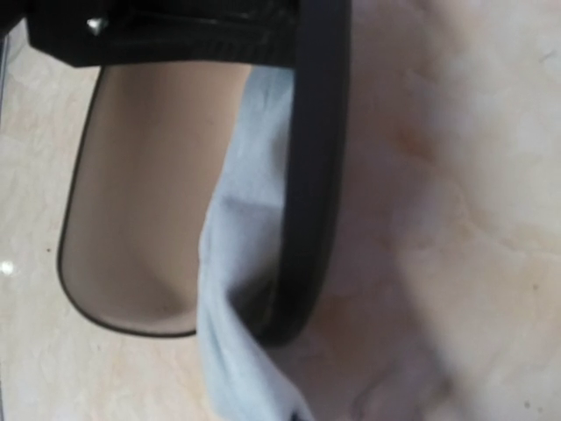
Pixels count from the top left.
Q1. The spot at (x=145, y=315) is how far from the camera (cm)?
A1. ~14.5 centimeters

Q2. Work out how far the spot at (x=433, y=333) is from the spot at (x=145, y=315). Give it in cm.
A2. ~9.2 centimeters

Q3. Estimate how far from the lens the spot at (x=549, y=350) is. Give it in cm.
A3. ~9.2 centimeters

Q4. Does the camera see the spot at (x=272, y=62) at a greater distance than the spot at (x=11, y=215)? (yes/no)
A4. No

Q5. Is the spot at (x=232, y=303) or is the spot at (x=194, y=396) the farther one from the camera?
A5. The spot at (x=194, y=396)

Q6. Is the camera more than 15 centimeters away from the spot at (x=433, y=333)? (yes/no)
A6. No

Q7. need distance the spot at (x=232, y=303) to the spot at (x=194, y=396)
Give it in cm.
A7. ~7.1 centimeters

